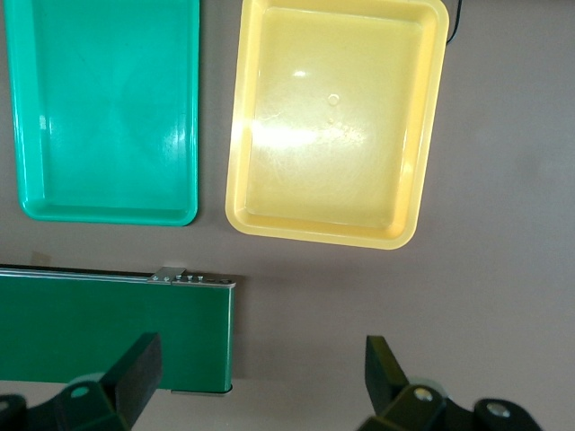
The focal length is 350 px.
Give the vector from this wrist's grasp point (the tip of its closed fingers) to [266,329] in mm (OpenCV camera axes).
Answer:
(-25, 114, 369)

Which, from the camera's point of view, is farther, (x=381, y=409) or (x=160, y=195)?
(x=160, y=195)

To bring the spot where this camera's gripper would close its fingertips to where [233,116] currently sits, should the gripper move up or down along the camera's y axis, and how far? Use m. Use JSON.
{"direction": "up", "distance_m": 0.194}

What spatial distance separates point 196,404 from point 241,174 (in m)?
0.377

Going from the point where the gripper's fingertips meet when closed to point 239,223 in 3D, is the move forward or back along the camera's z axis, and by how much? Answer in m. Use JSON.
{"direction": "forward", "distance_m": 0.317}

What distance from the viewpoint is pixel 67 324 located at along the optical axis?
462 mm

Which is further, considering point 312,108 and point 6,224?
point 6,224

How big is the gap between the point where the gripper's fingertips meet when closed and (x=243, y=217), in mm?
335

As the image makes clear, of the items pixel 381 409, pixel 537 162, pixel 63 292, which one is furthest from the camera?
pixel 537 162

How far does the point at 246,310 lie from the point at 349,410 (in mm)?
233

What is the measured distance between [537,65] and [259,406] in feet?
2.123

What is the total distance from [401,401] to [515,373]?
574 mm

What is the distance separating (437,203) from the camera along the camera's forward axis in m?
0.501

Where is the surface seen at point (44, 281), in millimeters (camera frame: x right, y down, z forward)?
(-324, 85, 454)

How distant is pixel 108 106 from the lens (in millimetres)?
489

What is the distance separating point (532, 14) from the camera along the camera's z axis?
1.517 feet

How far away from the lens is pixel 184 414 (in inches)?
21.93

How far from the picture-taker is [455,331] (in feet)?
1.738

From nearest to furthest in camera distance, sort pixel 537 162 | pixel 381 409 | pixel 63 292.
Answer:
pixel 381 409 < pixel 63 292 < pixel 537 162

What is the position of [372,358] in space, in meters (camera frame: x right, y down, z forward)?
(0.032, 0.055, 0.134)

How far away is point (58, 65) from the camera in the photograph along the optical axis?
0.481 m

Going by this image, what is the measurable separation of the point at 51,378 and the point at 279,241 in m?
0.365

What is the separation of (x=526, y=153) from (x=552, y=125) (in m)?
0.051

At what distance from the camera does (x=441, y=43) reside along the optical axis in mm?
440

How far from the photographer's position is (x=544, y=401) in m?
0.545

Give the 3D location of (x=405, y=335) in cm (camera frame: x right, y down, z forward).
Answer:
(17.8, 18.2, 53.2)
